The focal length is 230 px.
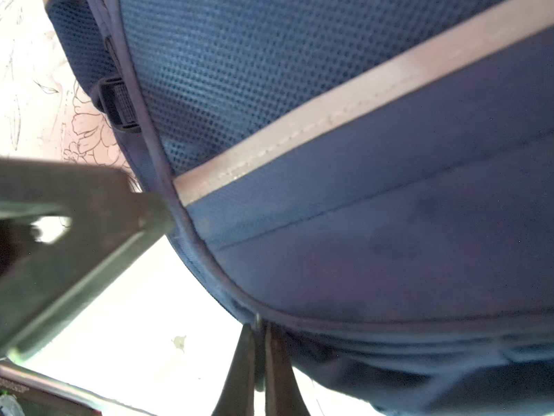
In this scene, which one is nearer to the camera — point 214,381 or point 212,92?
point 212,92

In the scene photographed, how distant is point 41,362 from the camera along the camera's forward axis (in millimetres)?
223

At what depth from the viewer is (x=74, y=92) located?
0.193 metres

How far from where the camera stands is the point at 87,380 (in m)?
0.218

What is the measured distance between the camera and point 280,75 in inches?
2.32

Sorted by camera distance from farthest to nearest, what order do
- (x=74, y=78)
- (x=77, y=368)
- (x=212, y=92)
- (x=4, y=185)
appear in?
(x=77, y=368), (x=74, y=78), (x=212, y=92), (x=4, y=185)

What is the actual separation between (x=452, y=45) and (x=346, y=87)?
0.072ft

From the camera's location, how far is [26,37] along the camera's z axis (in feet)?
0.634

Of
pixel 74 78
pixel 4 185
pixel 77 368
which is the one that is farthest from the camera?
pixel 77 368

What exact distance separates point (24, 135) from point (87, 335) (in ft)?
0.620

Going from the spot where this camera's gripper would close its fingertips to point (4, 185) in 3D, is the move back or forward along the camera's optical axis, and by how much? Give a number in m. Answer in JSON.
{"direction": "back", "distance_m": 0.052}

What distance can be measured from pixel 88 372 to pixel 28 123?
0.759 ft

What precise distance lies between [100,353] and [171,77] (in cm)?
26.1

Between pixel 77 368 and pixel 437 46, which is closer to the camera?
pixel 437 46

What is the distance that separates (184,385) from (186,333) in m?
0.046

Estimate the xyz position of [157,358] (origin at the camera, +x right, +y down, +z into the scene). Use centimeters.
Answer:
(-10.9, 12.7, 20.7)

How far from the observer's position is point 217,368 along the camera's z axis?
0.201 m

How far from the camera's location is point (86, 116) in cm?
19.4

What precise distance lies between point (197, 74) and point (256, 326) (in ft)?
0.266

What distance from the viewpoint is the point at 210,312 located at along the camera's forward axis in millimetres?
197

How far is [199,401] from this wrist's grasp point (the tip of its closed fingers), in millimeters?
168

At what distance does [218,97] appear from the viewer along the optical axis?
65mm

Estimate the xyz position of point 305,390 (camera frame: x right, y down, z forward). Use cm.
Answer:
(2.2, 13.7, 19.4)

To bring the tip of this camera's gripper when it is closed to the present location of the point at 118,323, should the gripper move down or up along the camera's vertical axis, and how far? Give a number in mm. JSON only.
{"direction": "down", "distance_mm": 52}

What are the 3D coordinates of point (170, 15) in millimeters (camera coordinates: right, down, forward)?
(-31, -52, 64)

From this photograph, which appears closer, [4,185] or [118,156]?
[4,185]

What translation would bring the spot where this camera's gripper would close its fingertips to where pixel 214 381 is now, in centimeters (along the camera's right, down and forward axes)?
(-4.6, 9.2, 10.7)
